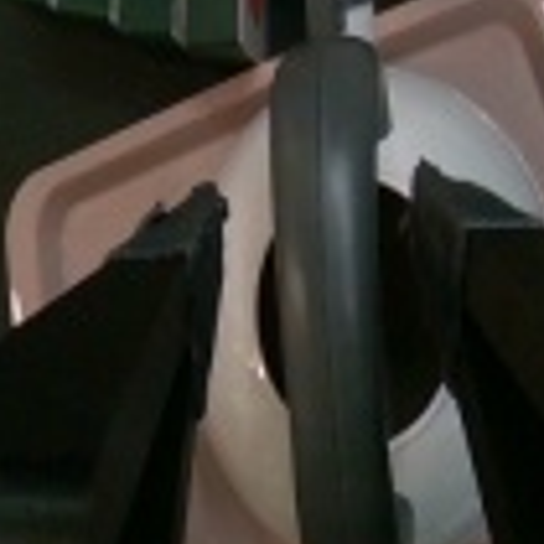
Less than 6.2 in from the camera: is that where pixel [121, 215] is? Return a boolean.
false

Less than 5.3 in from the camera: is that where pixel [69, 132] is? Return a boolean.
false

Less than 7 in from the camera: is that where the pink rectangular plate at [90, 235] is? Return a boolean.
false

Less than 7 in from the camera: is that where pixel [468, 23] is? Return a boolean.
false

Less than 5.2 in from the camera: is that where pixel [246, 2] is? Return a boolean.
false

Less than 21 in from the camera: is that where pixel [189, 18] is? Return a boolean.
true

